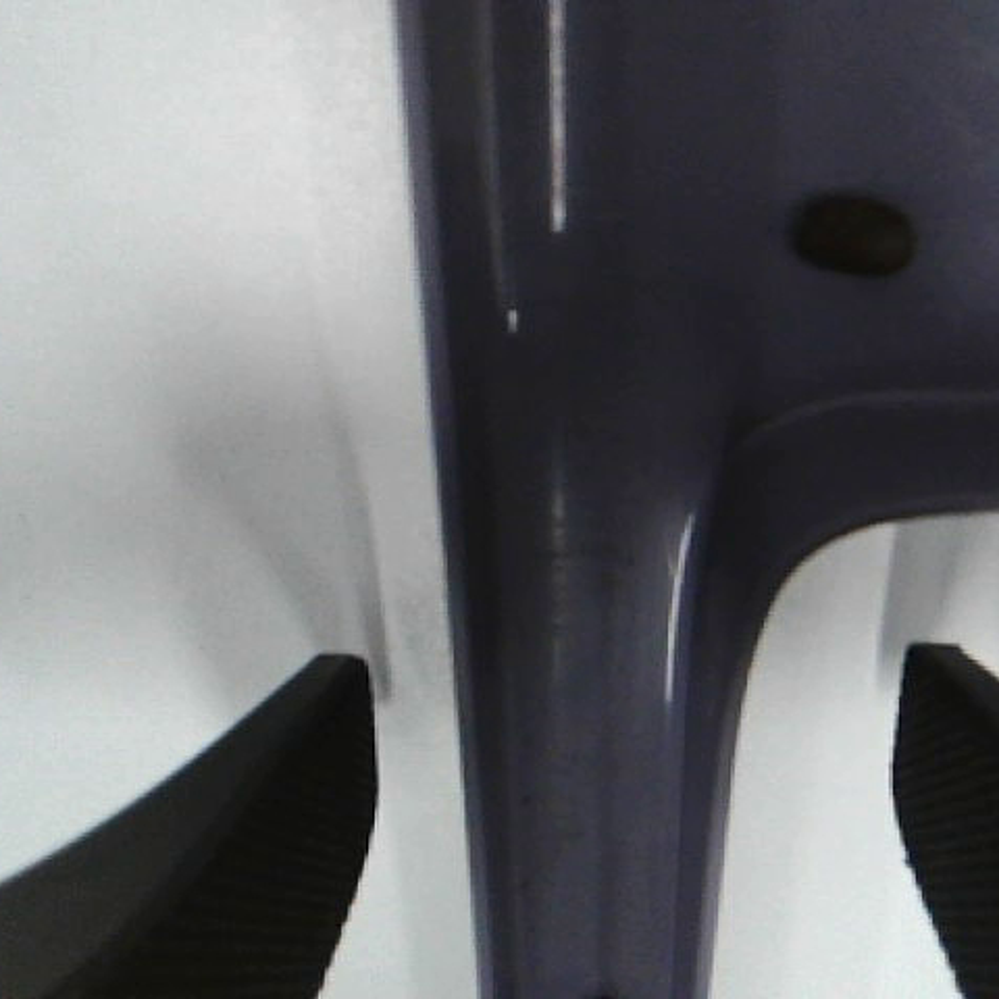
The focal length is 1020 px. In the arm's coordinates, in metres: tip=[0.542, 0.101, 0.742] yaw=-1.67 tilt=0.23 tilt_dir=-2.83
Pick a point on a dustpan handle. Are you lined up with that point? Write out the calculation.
Dustpan handle: at (596, 687)
Spot straight below the gripper: (620, 647)
Gap right in the image ≈ -0.003 m
Gap up in the image ≈ -0.006 m
Image right, in the arm's axes = (cos(yaw), sin(yaw)) = (cos(-1.67), sin(-1.67)) = (-0.099, -0.995)
Image up, in the arm's axes = (-sin(yaw), cos(yaw)) = (0.995, -0.099)
Move = gap right × image right + gap up × image up = -0.003 × (-0.099, -0.995) + (-0.006) × (0.995, -0.099) = (-0.006, 0.004) m
Goal = tip + move = (0.542, 0.101) + (-0.006, 0.004) = (0.536, 0.105) m
Length of the move = √((-0.006)² + 0.004²) = 0.007 m
Lined up (within 0.02 m)? 0.007 < 0.02, so yes
